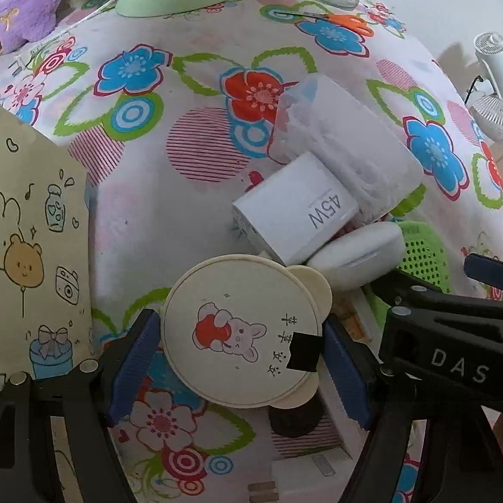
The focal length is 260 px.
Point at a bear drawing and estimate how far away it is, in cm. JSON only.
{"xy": [241, 333], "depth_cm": 11.1}
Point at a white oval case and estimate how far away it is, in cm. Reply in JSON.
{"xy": [356, 254], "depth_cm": 11.9}
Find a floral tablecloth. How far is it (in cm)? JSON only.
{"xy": [170, 202], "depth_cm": 15.7}
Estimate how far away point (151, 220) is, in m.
0.154
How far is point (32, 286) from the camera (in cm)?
8.2
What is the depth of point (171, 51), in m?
0.195
